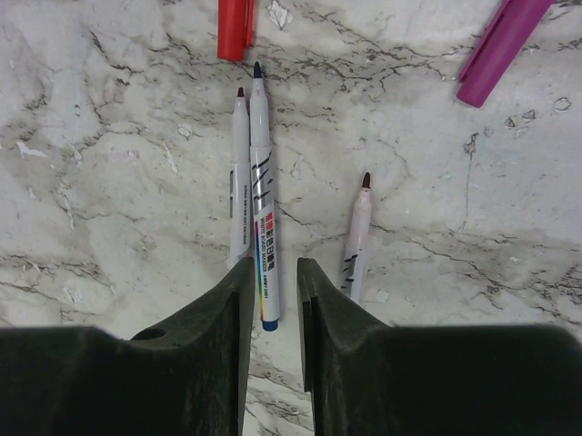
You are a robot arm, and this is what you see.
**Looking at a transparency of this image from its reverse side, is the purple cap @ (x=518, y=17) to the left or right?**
Left.

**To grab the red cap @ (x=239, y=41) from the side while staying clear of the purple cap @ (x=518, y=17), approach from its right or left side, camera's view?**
Left.

